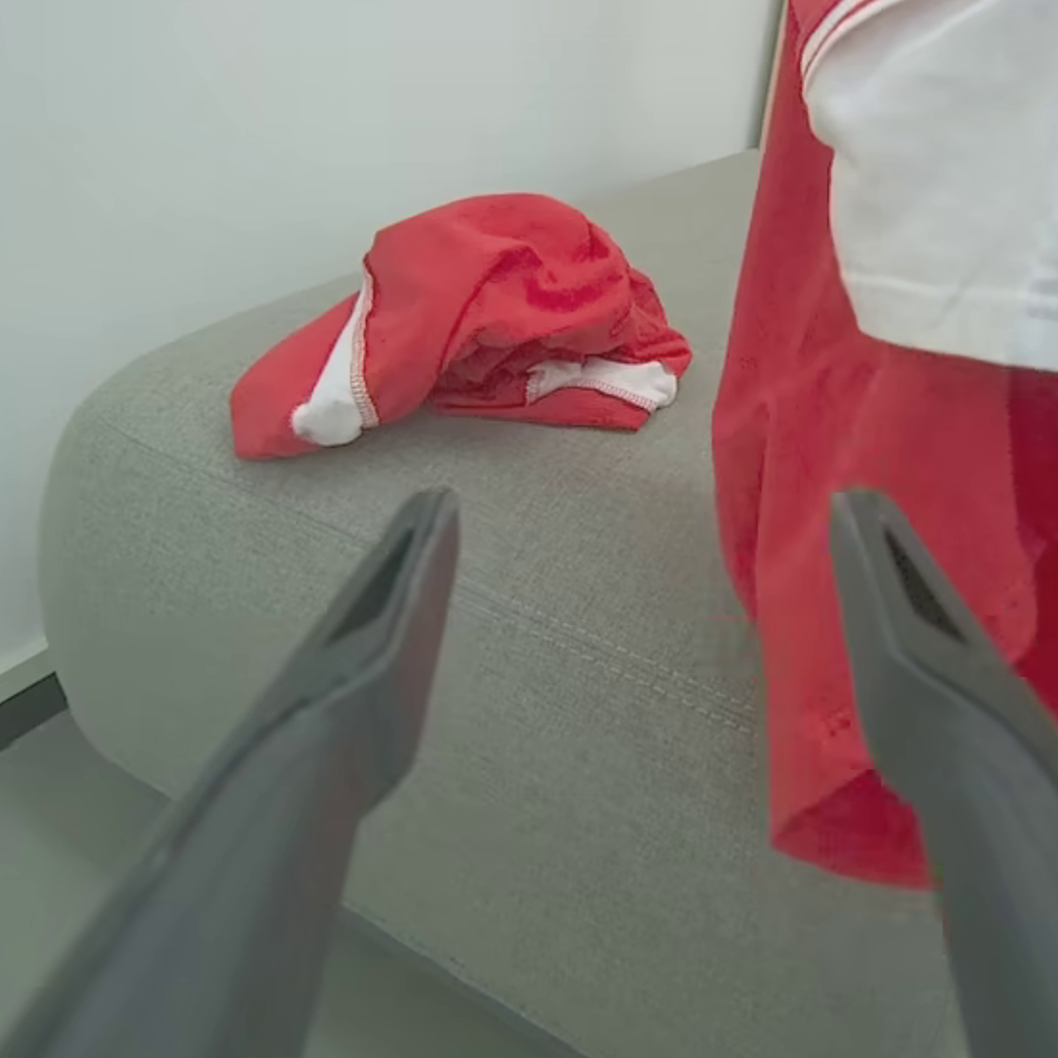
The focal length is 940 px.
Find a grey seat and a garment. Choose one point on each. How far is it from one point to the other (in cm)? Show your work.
Grey seat: at (570, 872), depth ≈ 41.3 cm
Garment: at (503, 324), depth ≈ 43.1 cm
Offset across the image ≈ 24.9 cm
Depth offset = 43.1 - 41.3 = 1.8 cm
Straight-line distance = √(offset across the image² + depth offset²) = √(24.9² + 1.8²) = 25.0 cm
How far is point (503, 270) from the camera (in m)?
0.46
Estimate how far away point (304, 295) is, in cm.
60.9
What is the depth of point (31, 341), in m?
0.61
